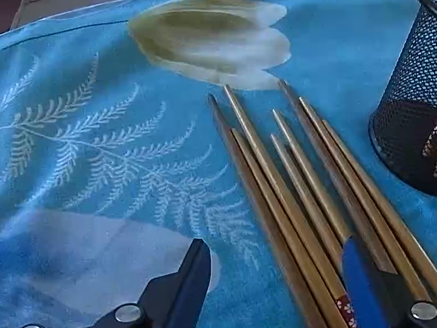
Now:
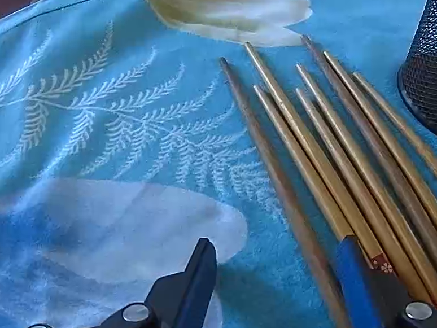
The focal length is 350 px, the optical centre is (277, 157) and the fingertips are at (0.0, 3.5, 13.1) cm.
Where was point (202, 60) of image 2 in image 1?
[183, 100]
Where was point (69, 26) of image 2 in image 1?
[56, 54]
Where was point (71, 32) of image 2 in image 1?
[57, 61]
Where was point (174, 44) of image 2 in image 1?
[156, 82]
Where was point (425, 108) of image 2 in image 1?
[393, 155]
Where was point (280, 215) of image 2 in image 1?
[251, 256]
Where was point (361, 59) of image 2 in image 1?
[334, 107]
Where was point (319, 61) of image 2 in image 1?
[294, 107]
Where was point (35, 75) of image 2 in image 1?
[22, 103]
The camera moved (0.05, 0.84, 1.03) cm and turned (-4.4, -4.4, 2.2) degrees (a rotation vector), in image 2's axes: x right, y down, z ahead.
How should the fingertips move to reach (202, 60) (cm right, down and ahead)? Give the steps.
Same point in image 1: (183, 100)
Lens distortion: too large to triangulate
Estimated depth ~ 19.8 cm
Right of the camera ~ -4.4 cm
Down from the camera ~ -5.8 cm
From the fingertips = (right, down, depth) - fingertips = (-4.4, -5.8, 19.8) - (0.0, 3.5, 13.1) = (-4.4, -9.3, 6.7) cm
Between the fingers? no
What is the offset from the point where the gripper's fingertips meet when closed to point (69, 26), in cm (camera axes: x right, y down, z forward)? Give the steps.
Same point in image 1: (56, 54)
Lens distortion: too large to triangulate
Estimated depth ~ 19.6 cm
Right of the camera ~ -14.2 cm
Down from the camera ~ -9.0 cm
From the fingertips = (right, down, depth) - fingertips = (-14.2, -9.0, 19.6) - (0.0, 3.5, 13.1) = (-14.2, -12.5, 6.5) cm
Between the fingers? no
